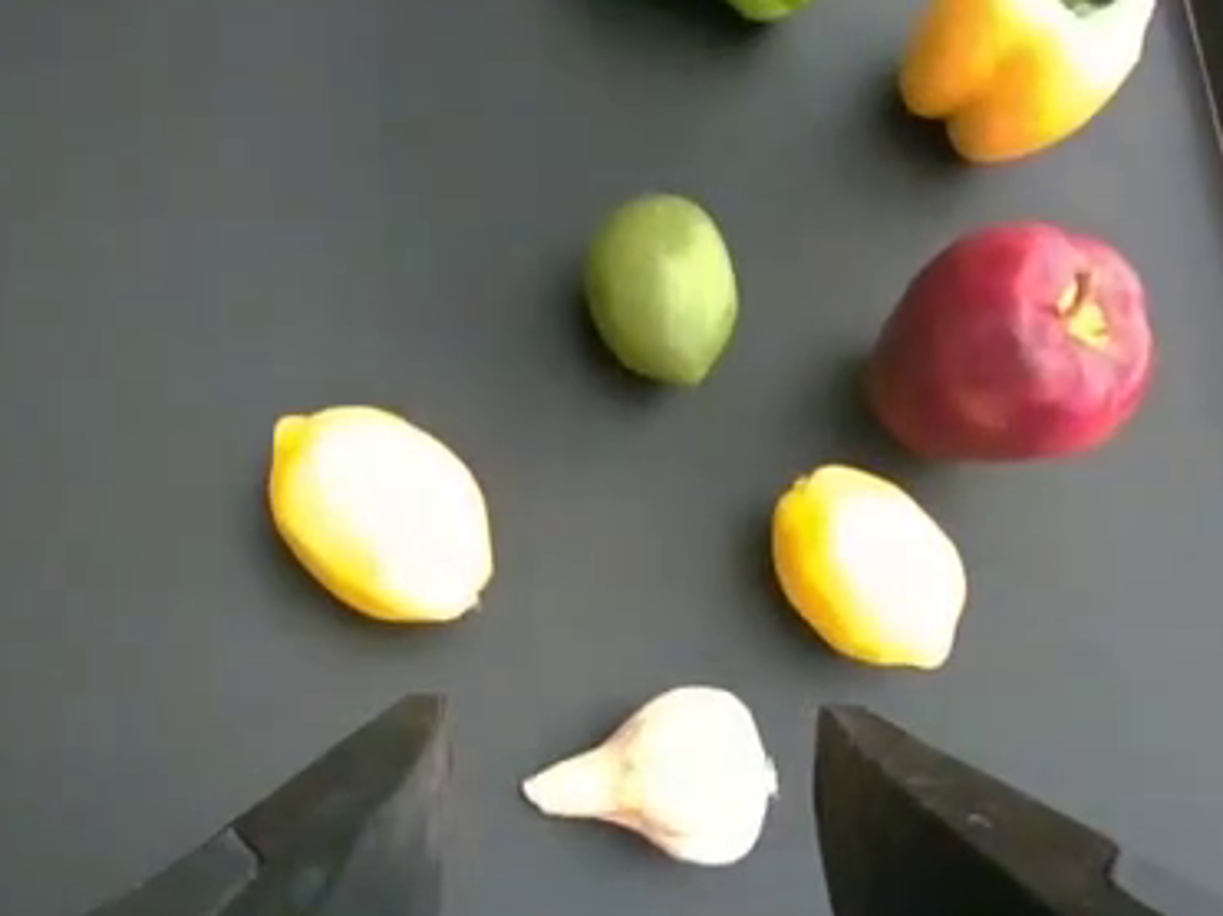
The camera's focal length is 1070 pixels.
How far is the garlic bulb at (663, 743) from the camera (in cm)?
29.9
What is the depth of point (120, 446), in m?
0.303
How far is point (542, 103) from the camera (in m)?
0.380
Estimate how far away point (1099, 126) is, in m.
0.466
